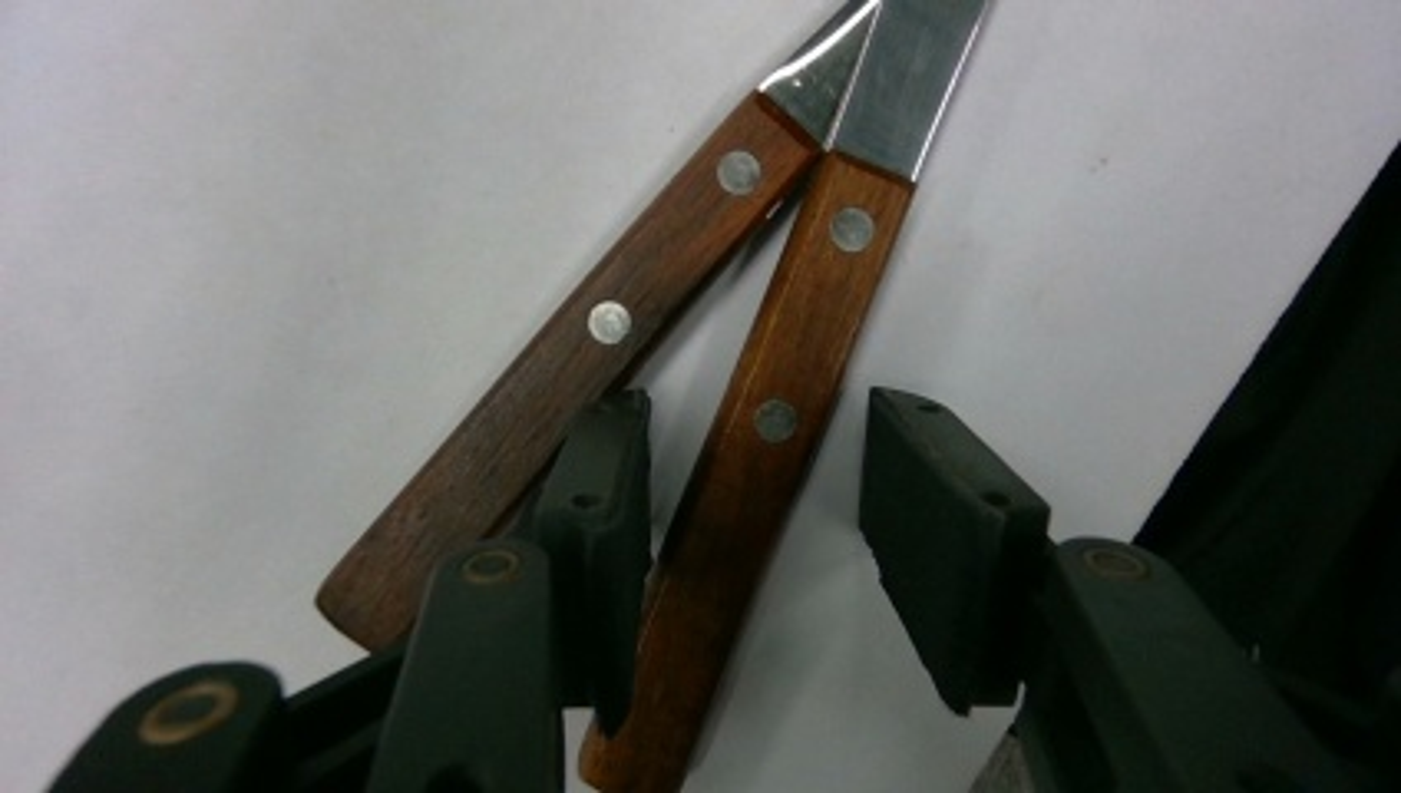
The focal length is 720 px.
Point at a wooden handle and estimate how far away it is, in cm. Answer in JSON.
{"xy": [784, 381], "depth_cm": 9.8}
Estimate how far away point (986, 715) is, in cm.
11.1
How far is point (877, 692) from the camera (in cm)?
11.1
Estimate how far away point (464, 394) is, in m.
0.109
